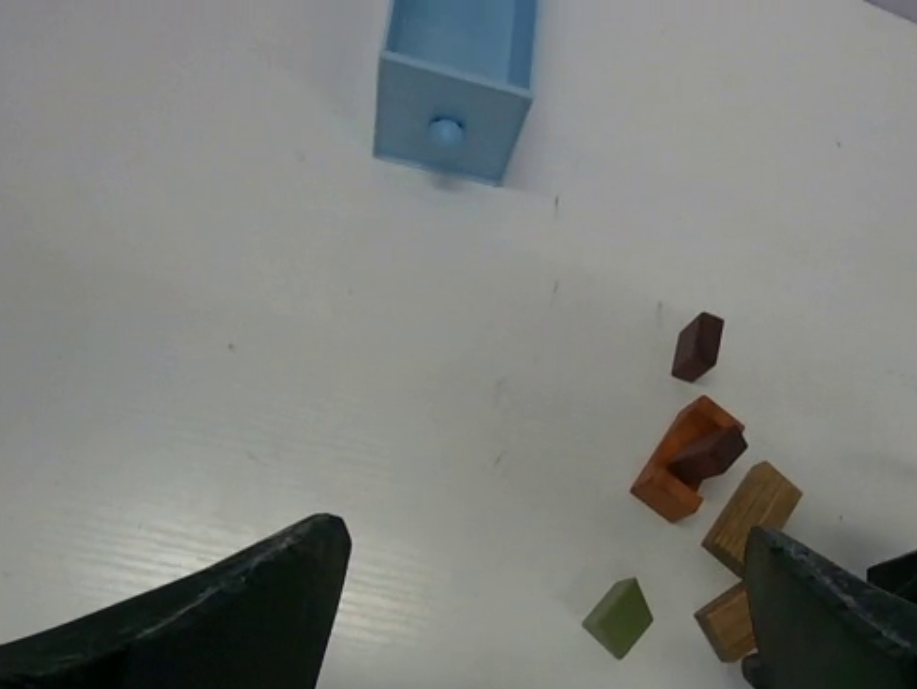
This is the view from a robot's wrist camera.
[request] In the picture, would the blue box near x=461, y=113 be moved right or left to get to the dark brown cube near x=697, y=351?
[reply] Right
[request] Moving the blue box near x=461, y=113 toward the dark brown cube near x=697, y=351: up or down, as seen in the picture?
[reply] Down
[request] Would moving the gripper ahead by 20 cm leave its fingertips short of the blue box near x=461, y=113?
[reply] Yes
